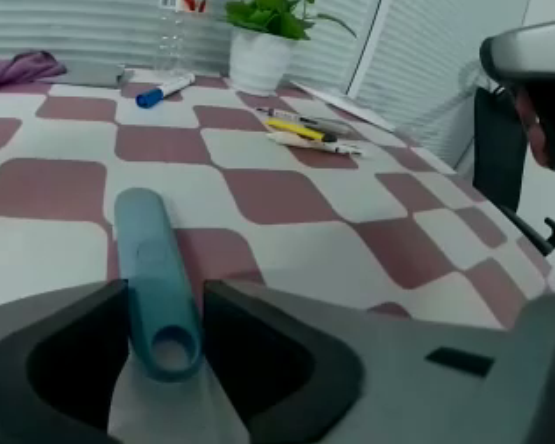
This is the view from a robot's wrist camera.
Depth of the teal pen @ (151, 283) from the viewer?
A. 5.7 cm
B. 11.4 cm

B

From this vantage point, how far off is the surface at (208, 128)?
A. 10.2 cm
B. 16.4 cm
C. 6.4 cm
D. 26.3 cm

D

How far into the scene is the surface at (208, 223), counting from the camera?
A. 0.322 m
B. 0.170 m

B

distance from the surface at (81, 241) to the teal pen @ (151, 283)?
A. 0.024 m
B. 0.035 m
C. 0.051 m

C

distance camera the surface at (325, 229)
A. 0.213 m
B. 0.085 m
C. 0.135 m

A

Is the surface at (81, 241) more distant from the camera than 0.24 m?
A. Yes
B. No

B

